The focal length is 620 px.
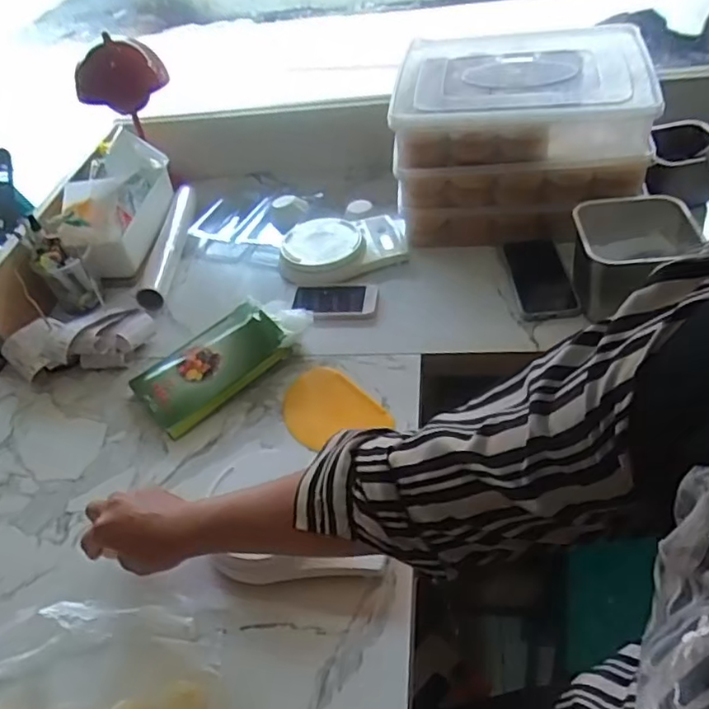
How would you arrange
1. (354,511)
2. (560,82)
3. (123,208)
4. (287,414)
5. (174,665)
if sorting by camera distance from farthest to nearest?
(123,208) → (560,82) → (287,414) → (174,665) → (354,511)

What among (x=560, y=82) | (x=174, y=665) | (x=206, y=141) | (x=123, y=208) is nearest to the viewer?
(x=174, y=665)

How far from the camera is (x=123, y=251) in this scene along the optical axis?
0.97 metres

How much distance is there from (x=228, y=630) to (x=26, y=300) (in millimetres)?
525

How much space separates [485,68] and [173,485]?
2.448 feet

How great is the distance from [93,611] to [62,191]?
1.980 feet

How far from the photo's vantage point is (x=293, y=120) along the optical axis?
1099mm

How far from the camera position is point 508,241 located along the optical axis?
94.4 cm

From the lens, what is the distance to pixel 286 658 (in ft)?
1.82

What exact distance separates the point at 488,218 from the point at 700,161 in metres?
0.30

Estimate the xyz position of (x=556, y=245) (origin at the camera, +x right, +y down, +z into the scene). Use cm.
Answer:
(30.3, -16.4, 93.6)

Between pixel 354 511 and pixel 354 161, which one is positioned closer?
pixel 354 511

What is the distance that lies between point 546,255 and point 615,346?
713 mm

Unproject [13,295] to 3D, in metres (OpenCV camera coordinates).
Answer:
(-0.450, -0.078, 0.823)

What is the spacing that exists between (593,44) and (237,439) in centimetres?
77.8

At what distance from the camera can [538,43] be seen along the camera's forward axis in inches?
38.67

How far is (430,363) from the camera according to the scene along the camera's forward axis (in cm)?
81.9

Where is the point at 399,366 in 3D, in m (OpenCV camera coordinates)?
(0.058, 0.015, 0.805)

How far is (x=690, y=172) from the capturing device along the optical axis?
87.8 centimetres

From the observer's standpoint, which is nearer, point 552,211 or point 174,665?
point 174,665

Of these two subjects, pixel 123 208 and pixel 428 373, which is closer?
pixel 428 373

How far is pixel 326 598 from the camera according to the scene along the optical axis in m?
0.58

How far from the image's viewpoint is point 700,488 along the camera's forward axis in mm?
230
